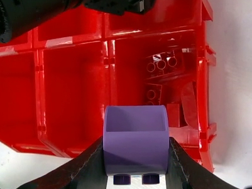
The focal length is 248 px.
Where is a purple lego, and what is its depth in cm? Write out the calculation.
Position in the image: (136, 138)
Opposite edges: (136, 105), (136, 175)
Size in pixels = 175 − 105 = 70 px
Actual size ≈ 3.8 cm
Distance = focal length × actual size ÷ size in pixels = 248 × 3.8 ÷ 70 = 13.5 cm
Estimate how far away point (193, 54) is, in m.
0.325
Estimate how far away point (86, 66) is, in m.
0.410
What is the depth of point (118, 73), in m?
0.306
